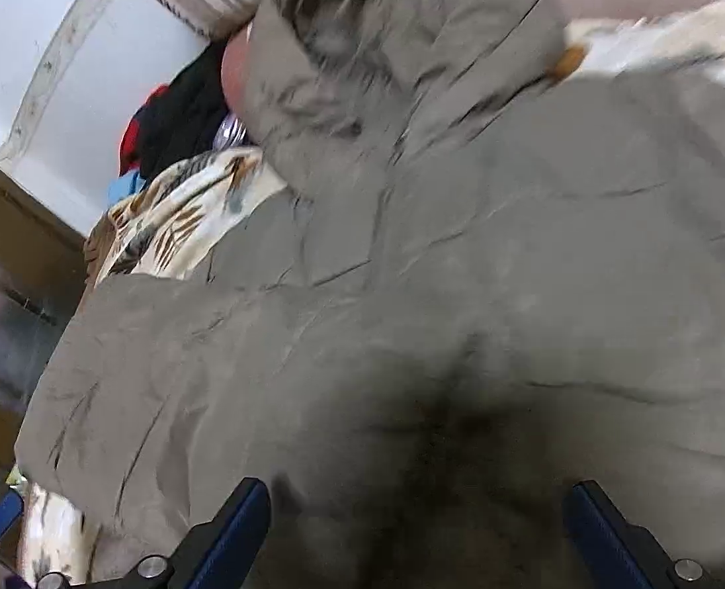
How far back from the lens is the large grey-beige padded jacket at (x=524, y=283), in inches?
~6.2 in

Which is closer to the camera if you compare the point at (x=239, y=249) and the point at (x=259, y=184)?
The point at (x=239, y=249)

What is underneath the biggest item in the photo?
A cream cloth with a leaf pattern

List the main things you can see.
Jacket, leaf-patterned cloth, pile of dark and red items, pale wall, gripper fingers

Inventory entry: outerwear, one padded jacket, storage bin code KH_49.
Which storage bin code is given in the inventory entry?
The storage bin code is KH_49.

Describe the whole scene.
A large grey-beige jacket is spread out over a cream cloth printed with leaves. Black, red and blue items are piled behind it near a pale wall. Two dark gripper fingers with blue inner faces reach in from the bottom.

